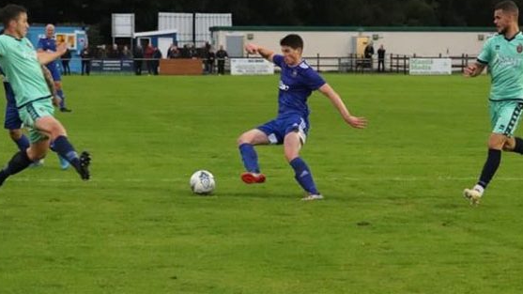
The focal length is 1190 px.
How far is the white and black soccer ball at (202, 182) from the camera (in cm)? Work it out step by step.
Endpoints: (189, 182), (215, 182)
Actual span ≈ 30.9 cm
Apparent span = 215 - 189 = 26 px
Distance from the camera = focal length × actual span / apparent span = 1190 × 30.9 / 26 = 1414.3 cm
